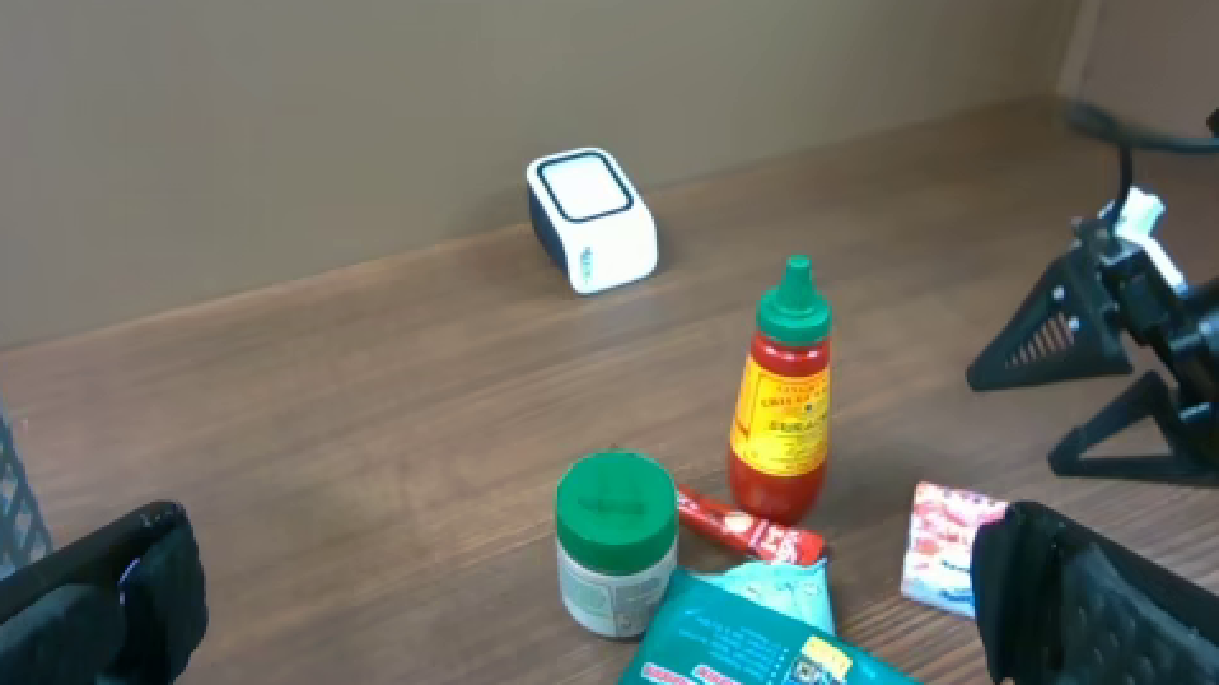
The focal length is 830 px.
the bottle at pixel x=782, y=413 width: 5 cm
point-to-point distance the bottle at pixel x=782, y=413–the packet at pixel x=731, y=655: 13 cm
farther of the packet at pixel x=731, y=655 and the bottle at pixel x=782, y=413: the bottle
